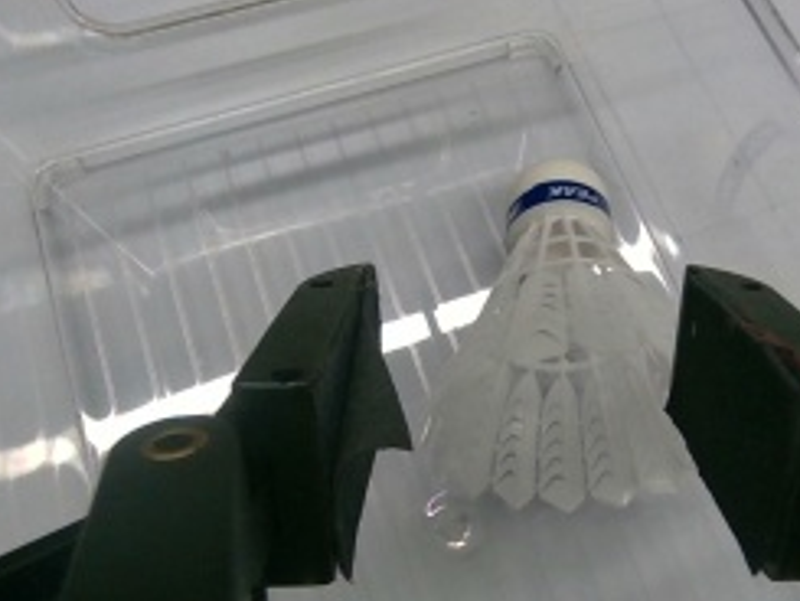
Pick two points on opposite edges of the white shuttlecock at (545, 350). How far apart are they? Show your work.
Real size ≈ 8.0 cm
Edges: (526, 171), (562, 508)
Size in pixels = √((562 - 526)² + (508 - 171)²) = 339 px
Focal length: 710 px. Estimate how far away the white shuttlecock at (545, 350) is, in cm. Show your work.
Depth = focal length · real size / size in pixels = 710 · 8.0 / 339 = 16.8 cm
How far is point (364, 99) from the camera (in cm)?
20.2
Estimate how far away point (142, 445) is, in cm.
7.4
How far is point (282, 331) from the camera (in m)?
0.09
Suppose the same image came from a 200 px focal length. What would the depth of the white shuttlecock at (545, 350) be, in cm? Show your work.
Depth = focal length · real size / size in pixels = 200 · 8.0 / 339 = 4.7 cm
